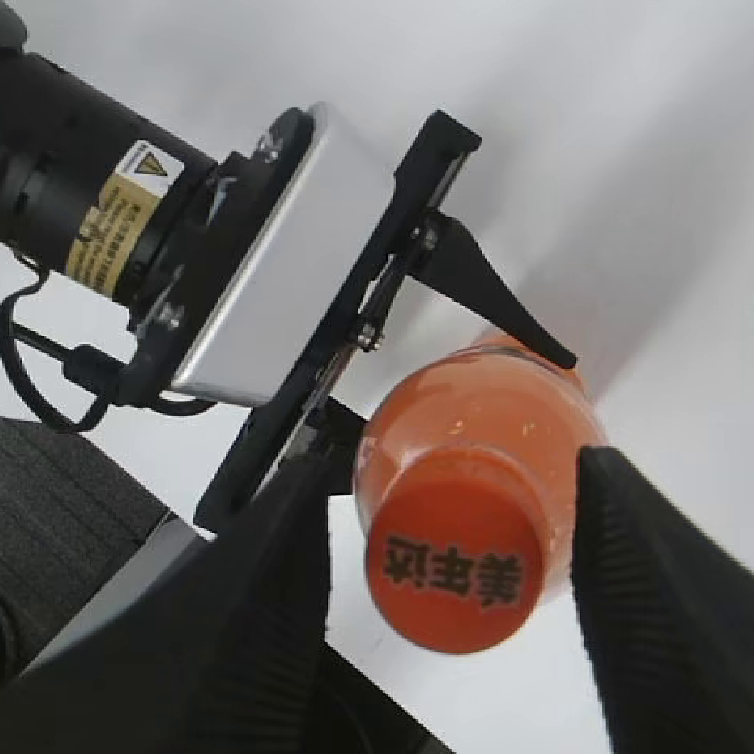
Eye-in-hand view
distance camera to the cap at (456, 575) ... 117 millimetres.
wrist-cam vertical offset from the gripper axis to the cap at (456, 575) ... Down: 7 millimetres.
